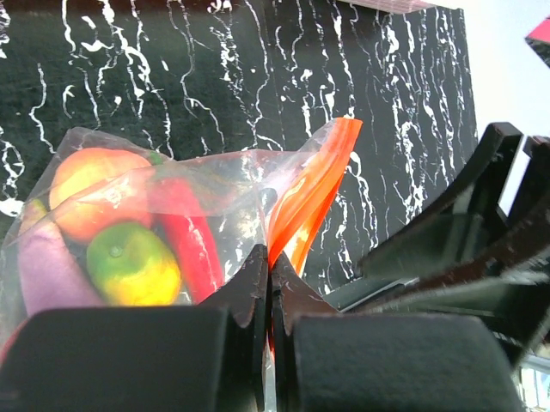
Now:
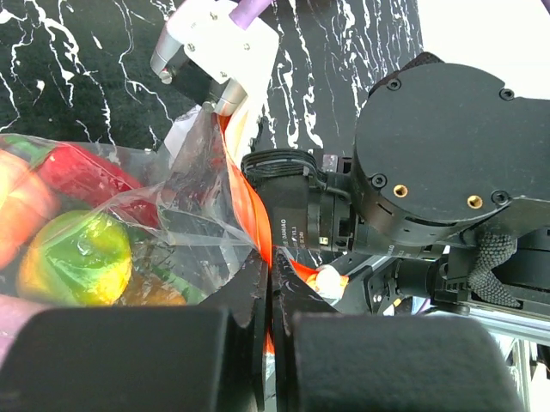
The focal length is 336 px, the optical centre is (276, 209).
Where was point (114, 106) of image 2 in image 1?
[174, 119]
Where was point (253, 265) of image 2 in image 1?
on the gripper
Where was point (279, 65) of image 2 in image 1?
[322, 87]
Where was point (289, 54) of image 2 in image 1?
[332, 76]
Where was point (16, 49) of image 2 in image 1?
[103, 71]
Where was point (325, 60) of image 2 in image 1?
[366, 82]
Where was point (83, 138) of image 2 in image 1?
[147, 145]
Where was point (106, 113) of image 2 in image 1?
[166, 125]
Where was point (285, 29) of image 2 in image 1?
[330, 54]
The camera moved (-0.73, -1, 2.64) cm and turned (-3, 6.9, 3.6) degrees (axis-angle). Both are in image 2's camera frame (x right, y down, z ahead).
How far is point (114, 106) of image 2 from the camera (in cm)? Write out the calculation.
Match in image 1: (174, 119)
Lens distortion: small
Without the rotation = (174, 119) rotated by (3, -6.9, -3.6) degrees = (119, 103)
Parallax in x = 119 - 114 = 5 px, too small to triangulate
Depth by eye: about 28.4 cm
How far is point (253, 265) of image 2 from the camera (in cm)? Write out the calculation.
Match in image 1: it moves with the camera, so can't triangulate
Depth by eye: about 11.5 cm
